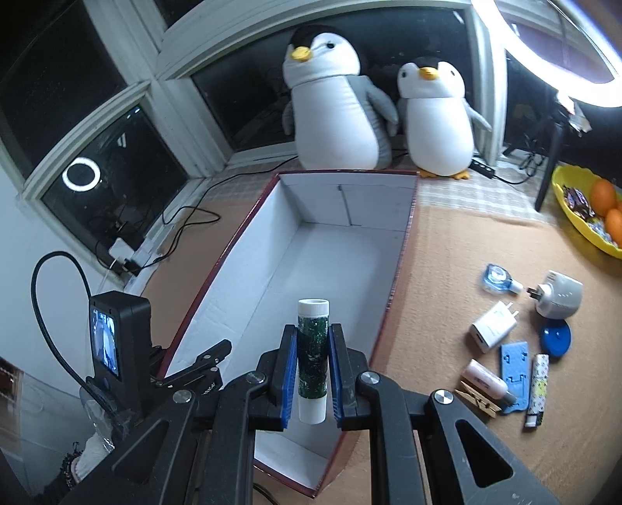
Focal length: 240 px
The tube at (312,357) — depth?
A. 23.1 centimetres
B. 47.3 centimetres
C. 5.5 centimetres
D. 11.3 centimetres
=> D
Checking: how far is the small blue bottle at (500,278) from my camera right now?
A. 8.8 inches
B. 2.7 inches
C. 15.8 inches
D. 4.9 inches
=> A
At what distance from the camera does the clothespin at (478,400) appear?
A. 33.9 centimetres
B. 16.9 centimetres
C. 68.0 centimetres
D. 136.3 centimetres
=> B
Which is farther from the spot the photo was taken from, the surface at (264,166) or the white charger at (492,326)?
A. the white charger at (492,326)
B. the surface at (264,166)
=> B
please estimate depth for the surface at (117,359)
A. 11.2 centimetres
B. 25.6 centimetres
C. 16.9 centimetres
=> A
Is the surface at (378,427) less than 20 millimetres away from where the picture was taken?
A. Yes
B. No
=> B
